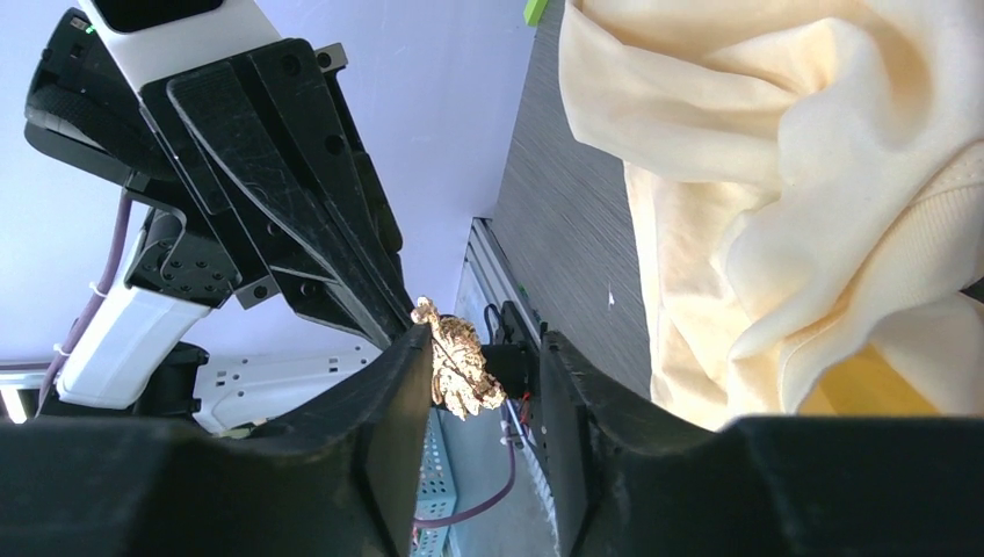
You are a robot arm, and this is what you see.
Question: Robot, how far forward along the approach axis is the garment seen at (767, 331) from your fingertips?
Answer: 0.8 inches

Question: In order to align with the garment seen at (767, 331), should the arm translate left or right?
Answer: right

